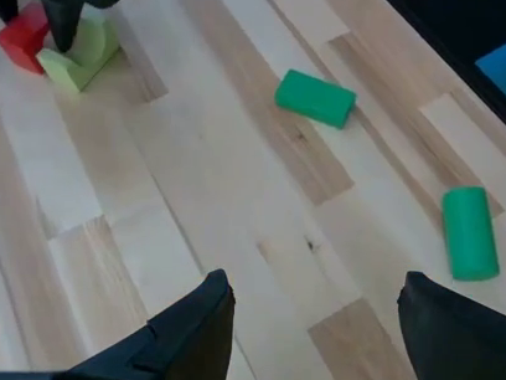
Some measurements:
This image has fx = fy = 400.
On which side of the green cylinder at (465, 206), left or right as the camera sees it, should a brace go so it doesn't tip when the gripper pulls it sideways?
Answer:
left
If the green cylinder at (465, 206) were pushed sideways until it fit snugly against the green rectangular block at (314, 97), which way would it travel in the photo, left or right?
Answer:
left
